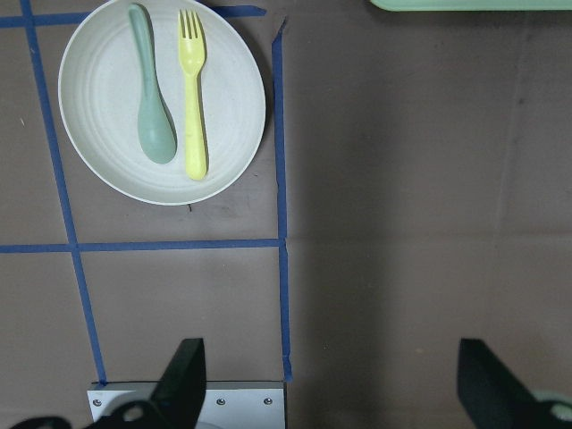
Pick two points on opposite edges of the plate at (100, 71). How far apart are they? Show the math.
Physical size ≈ 20.4 cm
Edge pixels: (59, 102), (264, 102)
Size in pixels = 264 − 59 = 205 px
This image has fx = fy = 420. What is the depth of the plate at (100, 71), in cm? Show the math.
Distance = focal length × physical size / size in pixels = 420 × 20.4 / 205 = 41.8 cm
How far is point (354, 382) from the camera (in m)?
0.538
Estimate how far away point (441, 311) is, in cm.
50.4
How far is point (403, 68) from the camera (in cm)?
41.7
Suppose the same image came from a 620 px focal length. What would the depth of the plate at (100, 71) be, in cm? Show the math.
Distance = focal length × physical size / size in pixels = 620 × 20.4 / 205 = 61.7 cm
